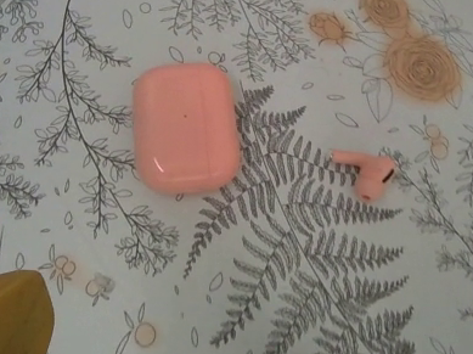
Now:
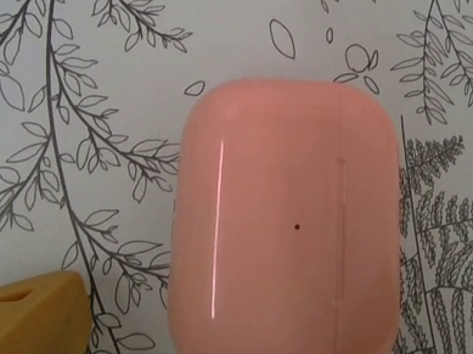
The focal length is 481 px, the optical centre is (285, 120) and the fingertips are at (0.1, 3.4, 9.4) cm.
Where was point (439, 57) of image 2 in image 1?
[256, 52]
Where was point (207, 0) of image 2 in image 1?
[137, 42]
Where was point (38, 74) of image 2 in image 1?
[60, 85]
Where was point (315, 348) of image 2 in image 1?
[201, 167]
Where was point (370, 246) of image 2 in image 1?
[220, 123]
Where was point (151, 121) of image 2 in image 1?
[117, 98]
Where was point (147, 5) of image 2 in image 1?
[108, 48]
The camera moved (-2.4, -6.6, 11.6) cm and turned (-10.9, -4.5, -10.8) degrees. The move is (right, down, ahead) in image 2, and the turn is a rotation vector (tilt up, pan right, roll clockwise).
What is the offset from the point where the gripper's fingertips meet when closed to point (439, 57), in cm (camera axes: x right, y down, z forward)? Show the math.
In image 1: (256, 52)
Lens distortion: small
Corrected for the turn = (256, 52) rotated by (10.9, 4.5, 10.8) degrees = (316, -45)
Shift in x = 316 − 439 = -123 px
Pixels from centre = 316 − 285 = 31 px
Depth = (focal length × move right − pixels from centre × move ahead) ÷ shift = (481 × (-2.4) − 31 × 11.6) ÷ (-123) = (-1154.4 − 359.6) ÷ (-123) = -1514 ÷ (-123) = 12.3 cm
Right of the camera = (x − centre x) × depth ÷ focal length = (439 − 285) × 12.3 ÷ 481 = 3.9 cm
Down from the camera = (y − centre y) × depth ÷ focal length = (57 − 120) × 12.3 ÷ 481 = -1.6 cm
From the fingertips = (right, down, depth) − fingertips = (3.9, -1.6, 12.3) − (0.1, 3.4, 9.4) = (3.8, -5.0, 2.9) cm
Between the fingers? no
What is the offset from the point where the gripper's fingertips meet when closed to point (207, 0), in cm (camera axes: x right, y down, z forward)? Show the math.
In image 1: (137, 42)
Lens distortion: small
Corrected for the turn = (137, 42) rotated by (10.9, 4.5, 10.8) degrees = (197, -77)
Shift in y = -77 − 0 = -77 px
Pixels from centre = -77 − 120 = -197 px
Depth = (focal length × move down − pixels from centre × move ahead) ÷ shift = (481 × (-6.6) − (-197) × 11.6) ÷ (-77) = (-3174.6 − (-2285.2)) ÷ (-77) = -889.4 ÷ (-77) = 11.6 cm
Right of the camera = (x − centre x) × depth ÷ focal length = (207 − 285) × 11.6 ÷ 481 = -1.9 cm
Down from the camera = (y − centre y) × depth ÷ focal length = (0 − 120) × 11.6 ÷ 481 = -2.9 cm
From the fingertips = (right, down, depth) − fingertips = (-1.9, -2.9, 11.6) − (0.1, 3.4, 9.4) = (-2.0, -6.3, 2.2) cm
Between the fingers? no
